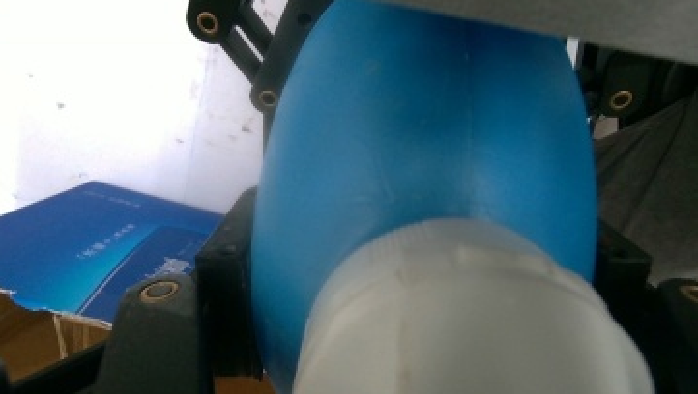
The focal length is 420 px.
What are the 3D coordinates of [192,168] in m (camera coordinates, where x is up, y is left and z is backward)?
(0.024, 0.132, -0.356)

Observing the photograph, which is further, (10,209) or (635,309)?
(10,209)

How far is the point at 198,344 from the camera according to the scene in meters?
0.07

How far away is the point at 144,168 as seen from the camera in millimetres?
359

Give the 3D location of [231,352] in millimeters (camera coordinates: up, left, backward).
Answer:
(-33, 25, -91)

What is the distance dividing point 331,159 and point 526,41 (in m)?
0.04

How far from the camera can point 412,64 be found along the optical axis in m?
0.07

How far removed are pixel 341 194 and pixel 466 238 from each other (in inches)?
0.94

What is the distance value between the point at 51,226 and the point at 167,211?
0.265 ft

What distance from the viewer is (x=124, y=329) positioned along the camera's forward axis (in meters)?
0.07

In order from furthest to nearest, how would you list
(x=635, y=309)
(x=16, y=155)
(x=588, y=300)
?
(x=16, y=155), (x=635, y=309), (x=588, y=300)

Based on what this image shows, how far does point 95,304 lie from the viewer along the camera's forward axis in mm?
224

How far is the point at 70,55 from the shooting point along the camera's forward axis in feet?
1.09

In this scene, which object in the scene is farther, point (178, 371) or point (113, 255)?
point (113, 255)

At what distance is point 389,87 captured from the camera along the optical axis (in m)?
0.07

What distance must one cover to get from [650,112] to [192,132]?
465 millimetres

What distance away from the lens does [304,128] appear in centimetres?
7.9
